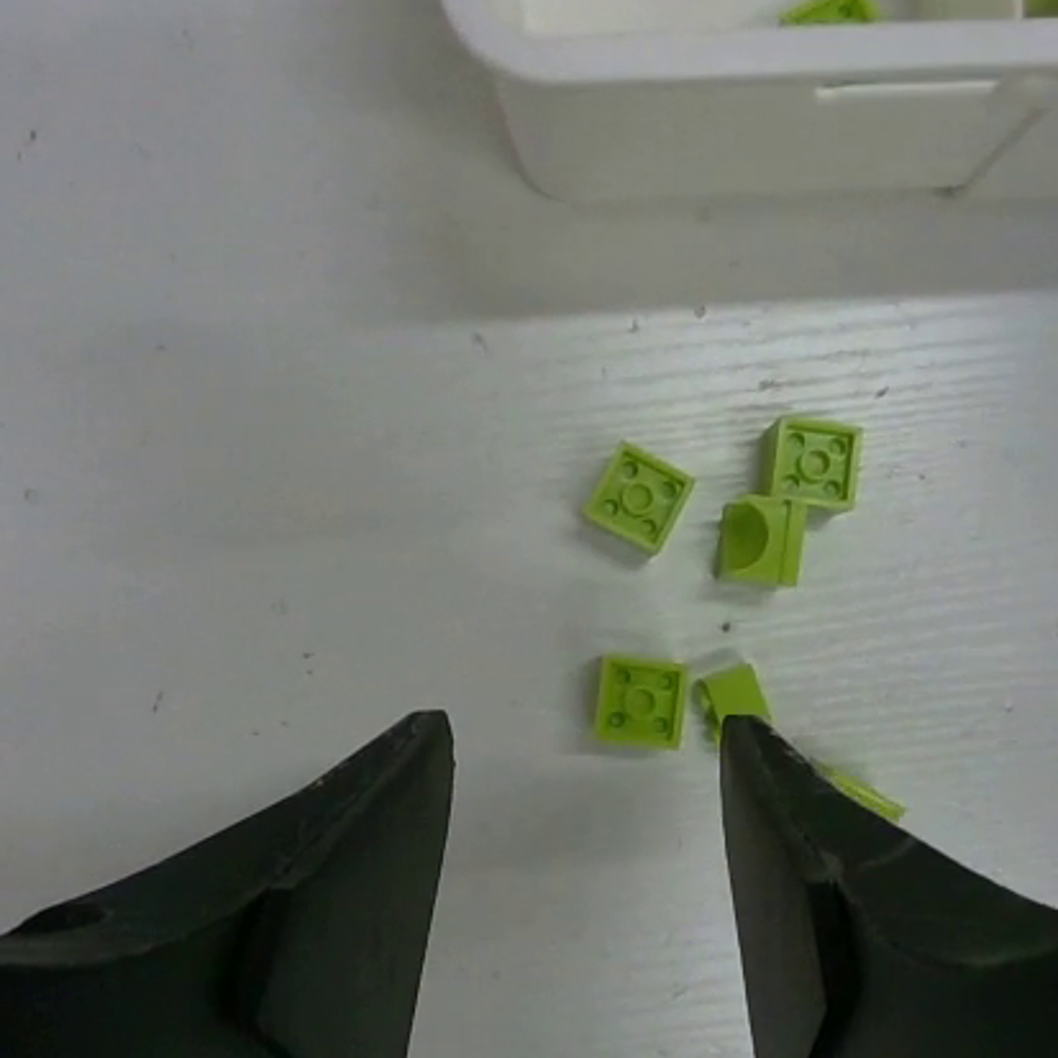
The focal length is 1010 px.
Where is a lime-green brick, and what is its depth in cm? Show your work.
Position in the image: (813, 457)
Edge pixels: (764, 464), (859, 464)
Size in pixels = 859 − 764 = 95 px
Physical size ≈ 1.8 cm
Depth = focal length × physical size / size in pixels = 1010 × 1.8 / 95 = 19.1 cm
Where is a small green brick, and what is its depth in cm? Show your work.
Position in the image: (641, 495)
Edge pixels: (618, 536), (660, 460)
Size in pixels = √((660 − 618)² + (536 − 460)²) = 87 px
Physical size ≈ 1.6 cm
Depth = focal length × physical size / size in pixels = 1010 × 1.6 / 87 = 18.6 cm
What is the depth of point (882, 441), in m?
0.201
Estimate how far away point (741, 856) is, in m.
0.130
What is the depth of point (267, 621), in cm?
19.1
